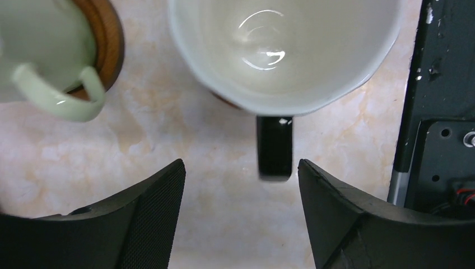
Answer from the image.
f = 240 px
Q: lateral offset of the cup at pixel (x=281, y=54) from the end effector's fingertips.
right by 3.2 cm
How far must the jaws travel forward to reach the level of the cup at pixel (x=281, y=54)?
9.5 cm
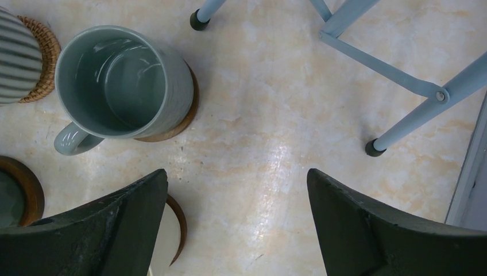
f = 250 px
Q: lateral offset of the grey-blue cup from the end effector's fingertips.
left by 12.8 cm
How far must the jaws travel forward to reach the level of the grey-blue cup?
14.6 cm
